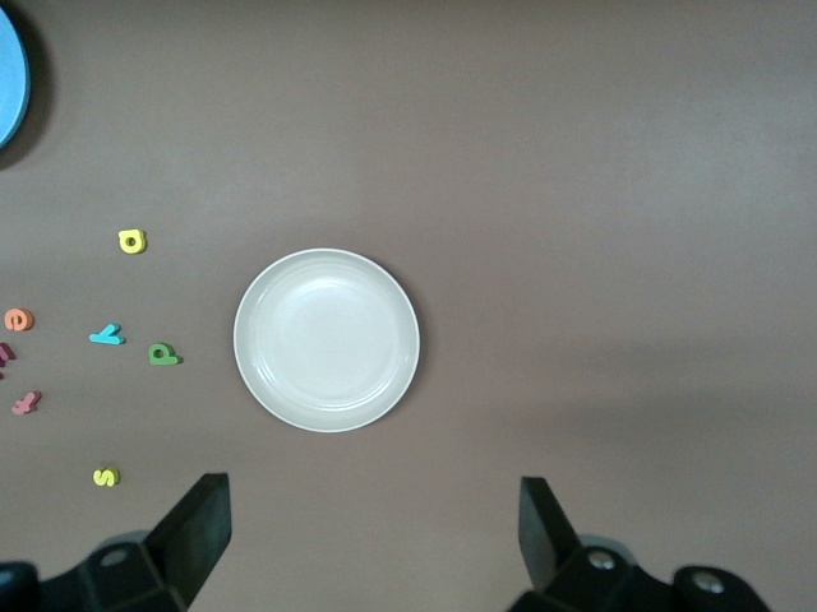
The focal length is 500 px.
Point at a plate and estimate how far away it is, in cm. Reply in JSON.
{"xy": [327, 330], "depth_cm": 54.0}
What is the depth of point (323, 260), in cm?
52.3
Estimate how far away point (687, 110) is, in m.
0.502
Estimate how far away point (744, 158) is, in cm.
50.6
